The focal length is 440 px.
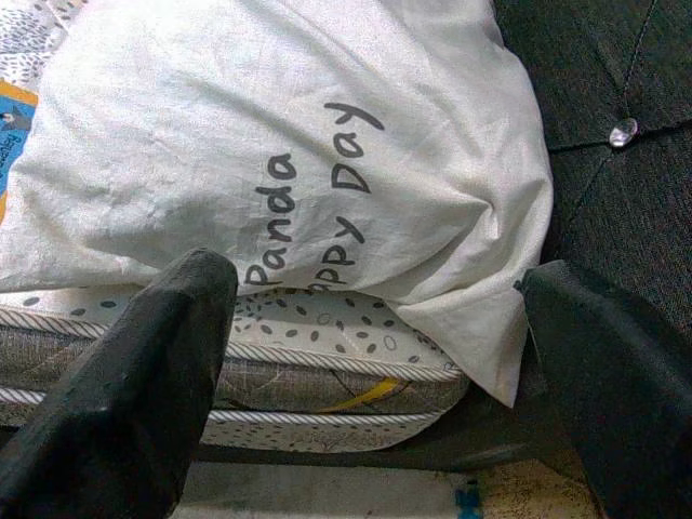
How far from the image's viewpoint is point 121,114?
244 millimetres

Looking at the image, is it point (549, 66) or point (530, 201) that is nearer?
point (530, 201)

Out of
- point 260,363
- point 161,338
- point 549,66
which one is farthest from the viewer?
point 549,66

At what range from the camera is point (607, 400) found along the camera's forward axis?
0.072 m

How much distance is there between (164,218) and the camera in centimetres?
25.0

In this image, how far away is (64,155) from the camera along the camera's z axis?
248 mm

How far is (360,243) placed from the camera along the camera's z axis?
0.877ft

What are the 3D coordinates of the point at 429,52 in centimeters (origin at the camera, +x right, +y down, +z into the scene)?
(4.7, -11.8, 25.4)

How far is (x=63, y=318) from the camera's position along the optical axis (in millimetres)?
273

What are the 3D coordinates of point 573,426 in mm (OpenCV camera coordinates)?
(42, 32, 83)

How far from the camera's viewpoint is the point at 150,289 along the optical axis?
0.076 meters

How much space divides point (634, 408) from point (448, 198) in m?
0.186

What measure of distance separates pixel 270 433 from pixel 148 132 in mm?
258

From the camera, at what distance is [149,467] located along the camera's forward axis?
0.062 metres

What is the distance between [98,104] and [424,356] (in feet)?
0.904

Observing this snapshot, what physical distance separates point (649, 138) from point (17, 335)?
0.409 m

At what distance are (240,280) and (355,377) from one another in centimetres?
11.4

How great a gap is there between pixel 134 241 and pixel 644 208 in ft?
1.004

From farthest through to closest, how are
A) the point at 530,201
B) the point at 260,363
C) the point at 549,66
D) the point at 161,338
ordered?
the point at 549,66 → the point at 260,363 → the point at 530,201 → the point at 161,338

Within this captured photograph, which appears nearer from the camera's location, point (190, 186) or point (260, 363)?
point (190, 186)

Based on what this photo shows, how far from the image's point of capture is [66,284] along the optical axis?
0.254 metres

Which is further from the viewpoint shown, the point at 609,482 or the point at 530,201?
the point at 530,201

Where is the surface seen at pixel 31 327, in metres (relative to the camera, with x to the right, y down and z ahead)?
(-0.197, 0.045, 0.270)
